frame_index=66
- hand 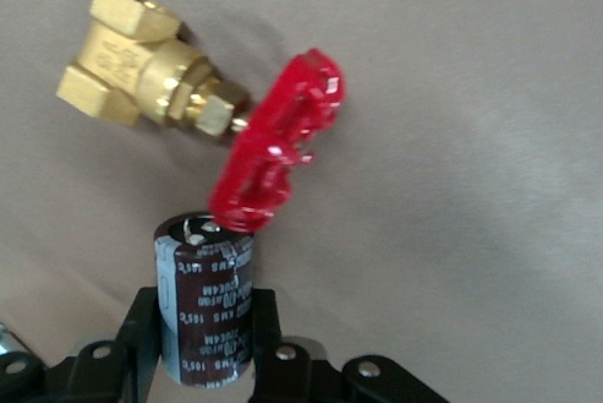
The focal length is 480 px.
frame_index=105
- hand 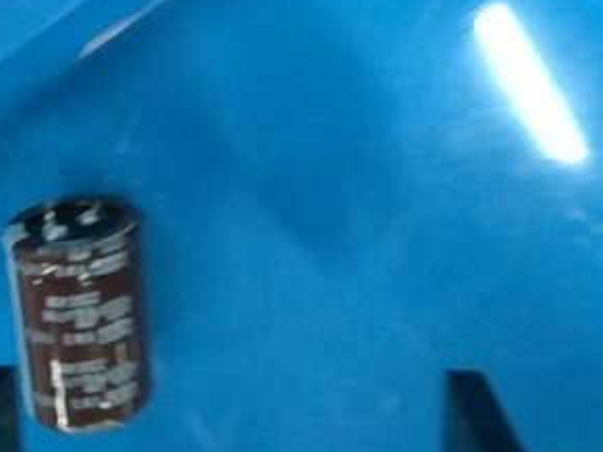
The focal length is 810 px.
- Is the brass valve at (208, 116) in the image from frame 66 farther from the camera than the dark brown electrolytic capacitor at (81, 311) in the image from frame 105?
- no
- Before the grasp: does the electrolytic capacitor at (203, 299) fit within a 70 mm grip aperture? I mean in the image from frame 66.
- yes
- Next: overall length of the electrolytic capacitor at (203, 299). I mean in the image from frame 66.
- 53 mm
